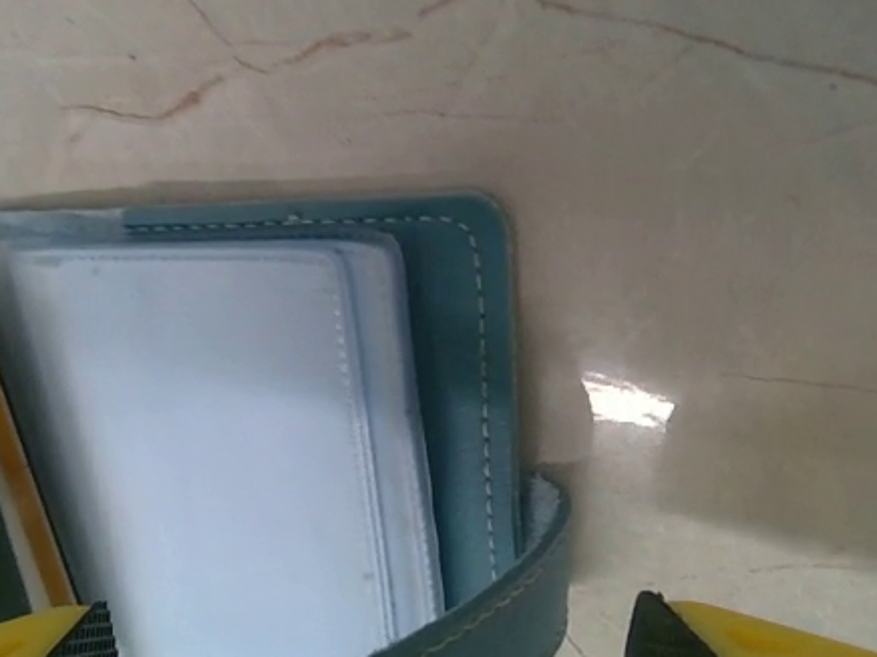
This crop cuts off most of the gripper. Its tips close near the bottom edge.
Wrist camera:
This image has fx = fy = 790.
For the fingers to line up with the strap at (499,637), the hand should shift 15 millimetres to the right.
